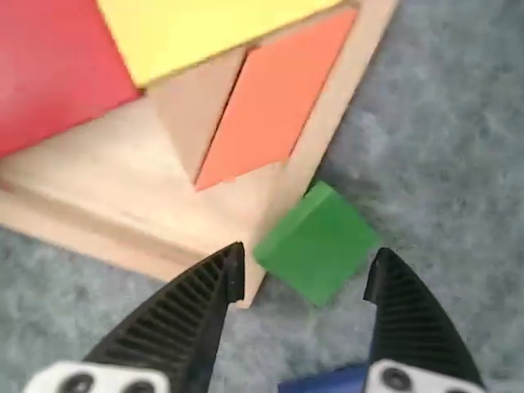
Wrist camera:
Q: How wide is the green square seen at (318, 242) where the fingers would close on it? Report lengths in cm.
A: roughly 3.5 cm
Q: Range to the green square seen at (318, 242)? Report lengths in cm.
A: About 13.3 cm.
